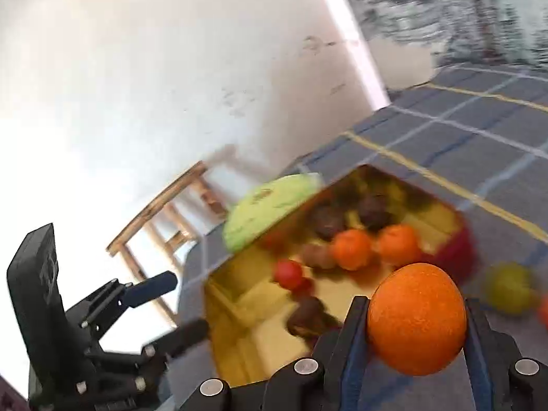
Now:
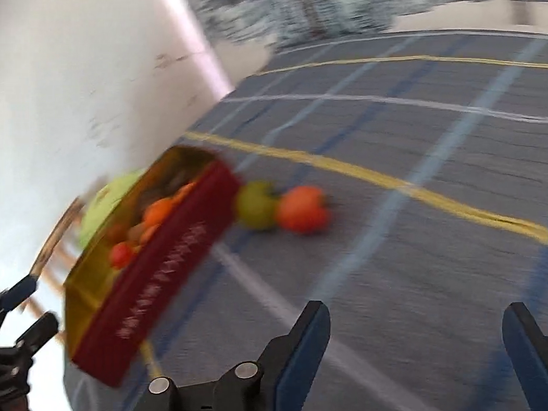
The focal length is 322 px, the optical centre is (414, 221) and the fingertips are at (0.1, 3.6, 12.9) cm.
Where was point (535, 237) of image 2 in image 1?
out of view
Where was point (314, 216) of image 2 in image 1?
out of view
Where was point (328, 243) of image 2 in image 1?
out of view
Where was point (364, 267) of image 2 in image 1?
out of view
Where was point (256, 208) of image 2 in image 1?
[516, 296]
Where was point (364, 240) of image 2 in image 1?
out of view
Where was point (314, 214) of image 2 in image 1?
out of view
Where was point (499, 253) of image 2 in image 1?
out of view
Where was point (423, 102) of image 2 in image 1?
out of view
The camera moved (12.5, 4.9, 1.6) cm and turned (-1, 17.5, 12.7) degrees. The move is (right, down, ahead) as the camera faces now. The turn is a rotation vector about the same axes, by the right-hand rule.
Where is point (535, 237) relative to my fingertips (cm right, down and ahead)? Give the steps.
Same point in image 1: out of view, so can't triangulate
Depth ≈ 16.6 cm
Right of the camera ≈ 6.6 cm
Down from the camera ≈ 0.9 cm
From the fingertips = (right, down, depth) − fingertips = (6.6, 0.9, 16.6) − (0.1, 3.6, 12.9) = (6.5, -2.7, 3.7) cm
Would closing now pinch that exact spot? no
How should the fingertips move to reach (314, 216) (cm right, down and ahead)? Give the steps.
Same point in image 1: out of view, so can't triangulate
Depth ≈ 19.8 cm
Right of the camera ≈ -6.3 cm
Down from the camera ≈ -0.3 cm
From the fingertips = (right, down, depth) − fingertips = (-6.3, -0.3, 19.8) − (0.1, 3.6, 12.9) = (-6.4, -3.9, 6.9) cm
Would closing now pinch that exact spot? no
